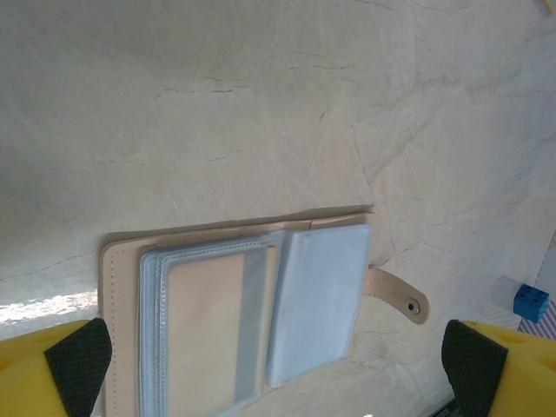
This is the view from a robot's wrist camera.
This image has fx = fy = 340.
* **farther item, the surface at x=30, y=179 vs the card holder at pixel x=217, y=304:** card holder at pixel x=217, y=304
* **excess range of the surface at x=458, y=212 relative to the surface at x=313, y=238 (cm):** 11.6
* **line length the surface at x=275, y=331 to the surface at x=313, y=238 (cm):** 5.5
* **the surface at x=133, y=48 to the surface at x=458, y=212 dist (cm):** 28.5
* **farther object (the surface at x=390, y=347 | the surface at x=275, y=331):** surface at x=390, y=347
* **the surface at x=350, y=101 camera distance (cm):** 18.0
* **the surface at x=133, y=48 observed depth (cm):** 11.3
